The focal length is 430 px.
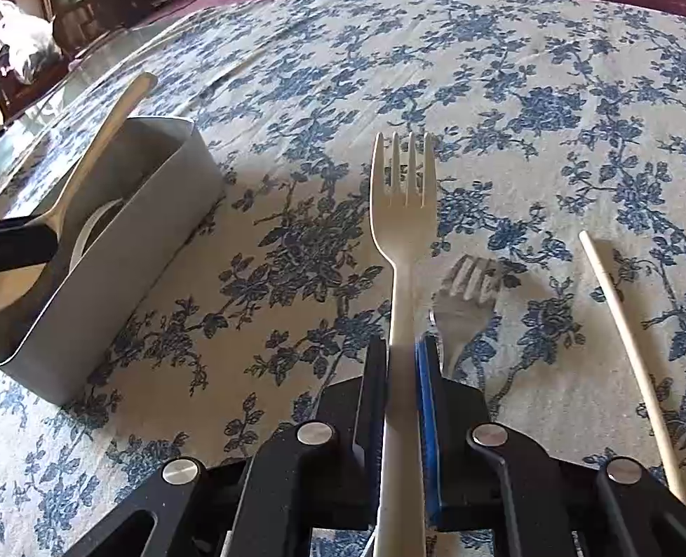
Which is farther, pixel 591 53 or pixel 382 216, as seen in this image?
pixel 591 53

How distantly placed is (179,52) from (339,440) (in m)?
0.65

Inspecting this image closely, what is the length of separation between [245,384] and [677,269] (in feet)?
0.74

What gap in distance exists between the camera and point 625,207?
0.667ft

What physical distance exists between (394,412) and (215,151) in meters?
0.30

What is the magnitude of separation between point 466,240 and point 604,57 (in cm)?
25.4

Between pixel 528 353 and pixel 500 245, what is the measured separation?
0.206 ft

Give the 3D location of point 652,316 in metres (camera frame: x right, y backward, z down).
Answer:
(0.144, -0.165, 0.021)

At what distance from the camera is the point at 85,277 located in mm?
216

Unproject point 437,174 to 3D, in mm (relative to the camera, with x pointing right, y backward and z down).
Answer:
(57, -256, -64)

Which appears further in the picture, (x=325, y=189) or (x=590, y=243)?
(x=325, y=189)

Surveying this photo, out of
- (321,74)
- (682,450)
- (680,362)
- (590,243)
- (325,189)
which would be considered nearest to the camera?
(682,450)

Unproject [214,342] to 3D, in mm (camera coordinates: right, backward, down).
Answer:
(-69, -224, 35)

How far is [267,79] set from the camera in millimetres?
400

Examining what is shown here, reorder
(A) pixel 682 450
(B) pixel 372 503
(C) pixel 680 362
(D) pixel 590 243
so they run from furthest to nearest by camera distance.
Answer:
(D) pixel 590 243 > (C) pixel 680 362 > (A) pixel 682 450 > (B) pixel 372 503

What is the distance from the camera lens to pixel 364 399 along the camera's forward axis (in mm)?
92

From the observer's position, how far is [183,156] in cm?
25.5

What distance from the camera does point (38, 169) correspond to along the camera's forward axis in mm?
461

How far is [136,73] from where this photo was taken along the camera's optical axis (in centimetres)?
56.5

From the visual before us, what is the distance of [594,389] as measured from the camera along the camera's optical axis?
0.513ft

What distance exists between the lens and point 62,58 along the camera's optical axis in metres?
1.39

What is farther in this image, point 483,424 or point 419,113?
point 419,113

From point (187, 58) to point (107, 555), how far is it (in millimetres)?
618
